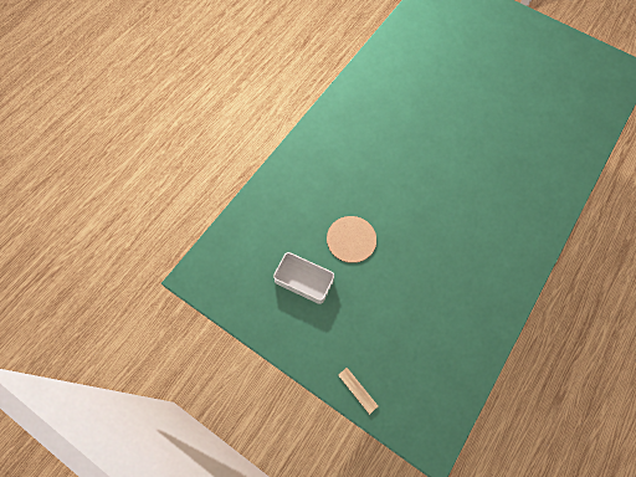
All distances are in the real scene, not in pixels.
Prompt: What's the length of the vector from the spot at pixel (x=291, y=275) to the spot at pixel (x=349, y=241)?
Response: About 13 cm.

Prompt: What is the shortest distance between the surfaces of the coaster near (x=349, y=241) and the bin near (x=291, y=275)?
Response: About 4 cm.

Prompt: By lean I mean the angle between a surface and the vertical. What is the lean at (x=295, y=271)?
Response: About 90°.

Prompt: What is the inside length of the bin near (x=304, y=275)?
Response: About 10 cm.

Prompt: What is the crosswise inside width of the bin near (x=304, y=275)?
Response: About 6 cm.

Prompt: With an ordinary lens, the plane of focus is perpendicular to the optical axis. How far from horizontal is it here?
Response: About 22°.

